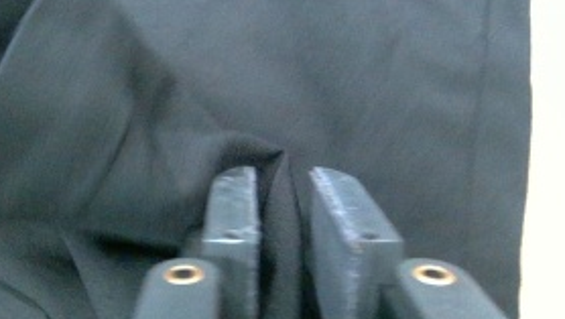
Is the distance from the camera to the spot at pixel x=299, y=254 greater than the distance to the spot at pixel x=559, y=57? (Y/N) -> N
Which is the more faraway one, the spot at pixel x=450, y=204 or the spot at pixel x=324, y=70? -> spot at pixel x=324, y=70
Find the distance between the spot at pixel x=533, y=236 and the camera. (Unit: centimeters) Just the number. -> 12.8
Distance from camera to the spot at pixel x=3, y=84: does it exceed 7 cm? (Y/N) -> Y
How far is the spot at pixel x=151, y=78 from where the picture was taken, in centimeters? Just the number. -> 15.3
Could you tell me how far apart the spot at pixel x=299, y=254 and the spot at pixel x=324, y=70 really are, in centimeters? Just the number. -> 7.1
